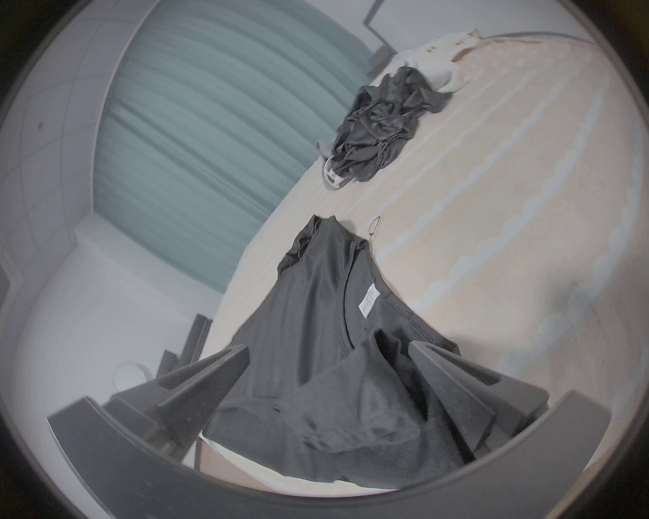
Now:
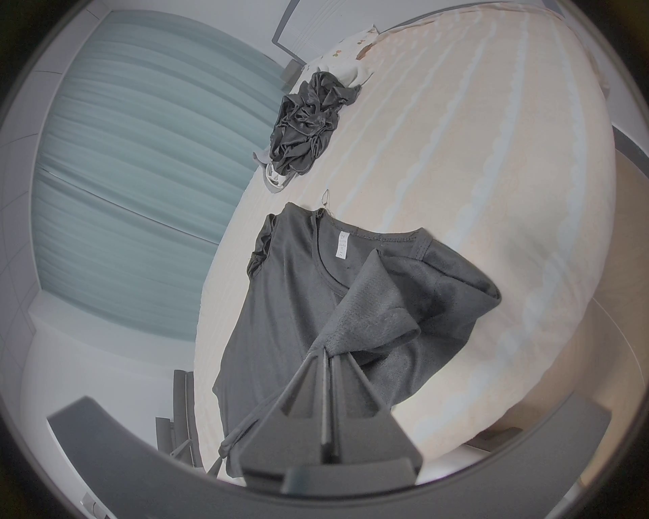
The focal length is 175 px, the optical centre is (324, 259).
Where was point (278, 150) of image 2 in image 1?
[341, 148]
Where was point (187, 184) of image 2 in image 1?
[253, 151]
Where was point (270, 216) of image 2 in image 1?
[315, 218]
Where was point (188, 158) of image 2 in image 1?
[259, 126]
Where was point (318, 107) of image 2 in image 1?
[398, 107]
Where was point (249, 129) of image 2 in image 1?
[325, 109]
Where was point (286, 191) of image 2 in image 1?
[340, 194]
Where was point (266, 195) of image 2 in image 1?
[321, 189]
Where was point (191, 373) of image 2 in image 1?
[209, 323]
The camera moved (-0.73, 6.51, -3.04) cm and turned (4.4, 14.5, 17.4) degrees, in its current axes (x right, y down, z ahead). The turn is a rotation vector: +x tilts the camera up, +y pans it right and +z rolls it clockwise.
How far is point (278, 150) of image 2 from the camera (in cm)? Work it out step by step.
Match in image 1: (341, 148)
Lens distortion: too large to triangulate
Depth by eye ≈ 37.3 cm
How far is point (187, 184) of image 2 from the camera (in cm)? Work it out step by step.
Match in image 1: (253, 151)
Lens distortion: too large to triangulate
Depth by eye ≈ 120.3 cm
